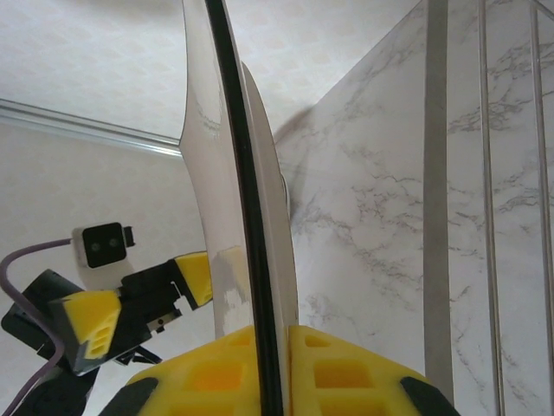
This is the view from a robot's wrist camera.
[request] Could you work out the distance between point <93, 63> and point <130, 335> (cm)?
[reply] It comes to 43.3cm.
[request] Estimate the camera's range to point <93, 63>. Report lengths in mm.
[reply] Looks like 527mm.
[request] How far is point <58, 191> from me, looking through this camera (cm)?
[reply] Somewhere near 72.4cm.
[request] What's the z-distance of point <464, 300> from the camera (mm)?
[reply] 260mm, roughly.
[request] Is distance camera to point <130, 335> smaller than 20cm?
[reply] no
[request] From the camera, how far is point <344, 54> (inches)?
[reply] Roughly 18.3in from the viewpoint.
